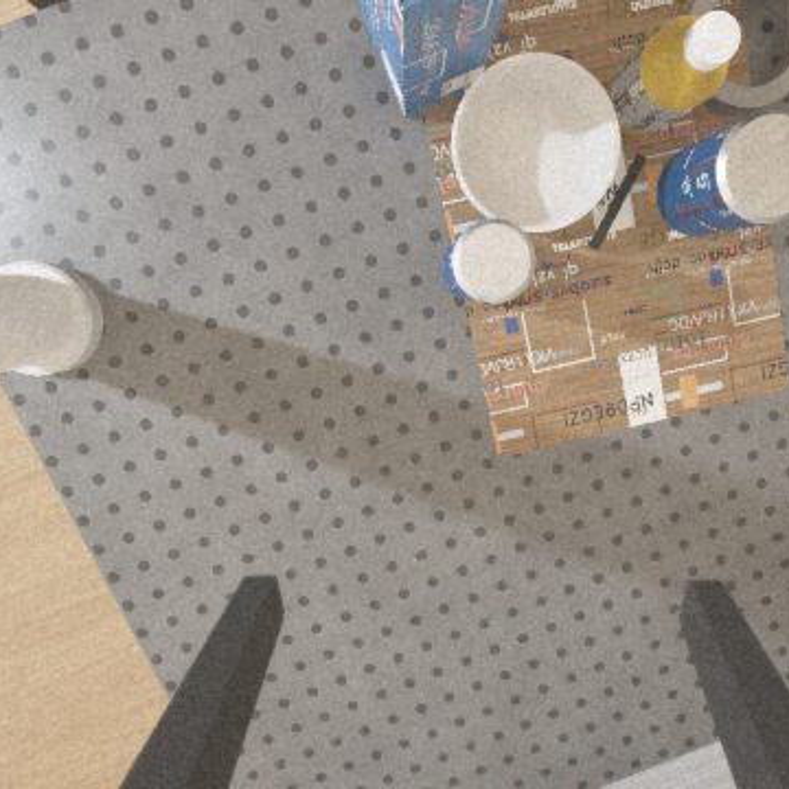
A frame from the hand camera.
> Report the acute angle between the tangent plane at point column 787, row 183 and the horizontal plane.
0 deg
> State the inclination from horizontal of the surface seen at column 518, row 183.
0 deg
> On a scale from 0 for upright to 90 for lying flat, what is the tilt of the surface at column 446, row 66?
0 deg
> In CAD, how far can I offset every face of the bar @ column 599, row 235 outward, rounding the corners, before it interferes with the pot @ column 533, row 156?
1.1 inches
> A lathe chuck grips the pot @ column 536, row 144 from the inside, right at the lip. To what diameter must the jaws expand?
4.7 inches
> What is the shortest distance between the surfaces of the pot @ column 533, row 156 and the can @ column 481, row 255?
0.3 inches
